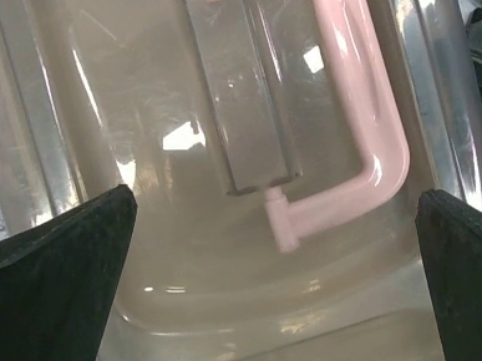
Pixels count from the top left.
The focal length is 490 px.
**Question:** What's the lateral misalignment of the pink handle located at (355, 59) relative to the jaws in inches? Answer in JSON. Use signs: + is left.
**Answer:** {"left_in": -1.1}

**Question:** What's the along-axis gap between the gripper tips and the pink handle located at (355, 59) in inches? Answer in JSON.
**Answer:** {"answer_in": 2.4}

